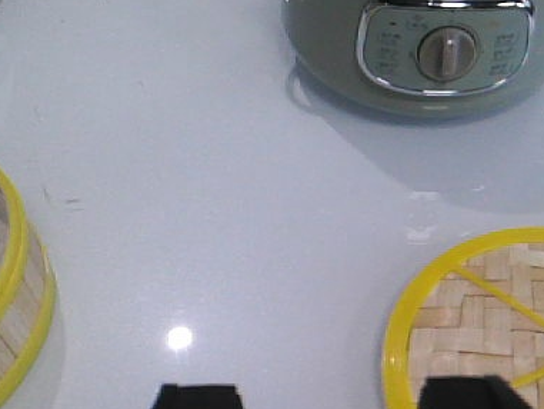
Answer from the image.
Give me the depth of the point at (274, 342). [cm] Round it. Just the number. 44
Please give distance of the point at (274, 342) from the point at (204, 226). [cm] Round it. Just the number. 11
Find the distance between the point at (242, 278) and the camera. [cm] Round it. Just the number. 47
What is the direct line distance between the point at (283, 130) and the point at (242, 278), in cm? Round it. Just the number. 15
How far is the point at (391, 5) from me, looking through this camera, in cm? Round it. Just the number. 47
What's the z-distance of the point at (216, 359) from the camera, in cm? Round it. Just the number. 43
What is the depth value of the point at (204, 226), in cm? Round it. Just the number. 51
